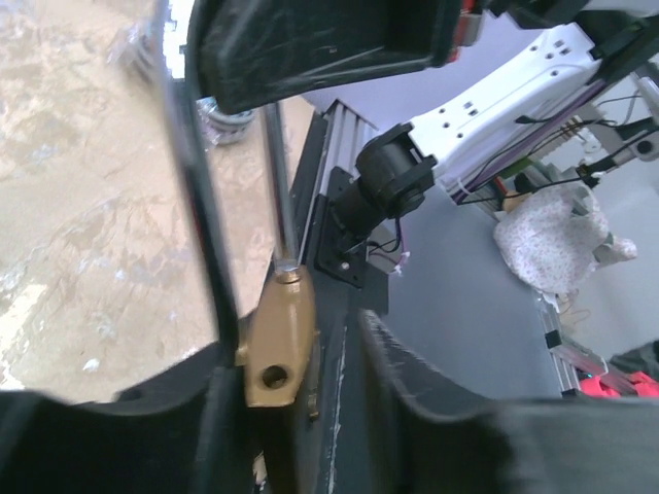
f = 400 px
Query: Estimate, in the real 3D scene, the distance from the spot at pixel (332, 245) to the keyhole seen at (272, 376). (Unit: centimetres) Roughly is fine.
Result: 41
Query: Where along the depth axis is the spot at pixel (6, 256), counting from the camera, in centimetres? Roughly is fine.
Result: 29
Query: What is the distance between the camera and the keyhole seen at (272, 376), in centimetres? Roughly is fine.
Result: 9
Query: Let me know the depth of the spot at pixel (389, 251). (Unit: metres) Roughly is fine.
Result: 0.56
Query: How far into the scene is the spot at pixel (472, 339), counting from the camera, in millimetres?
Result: 588
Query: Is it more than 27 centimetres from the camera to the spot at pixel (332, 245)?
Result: yes
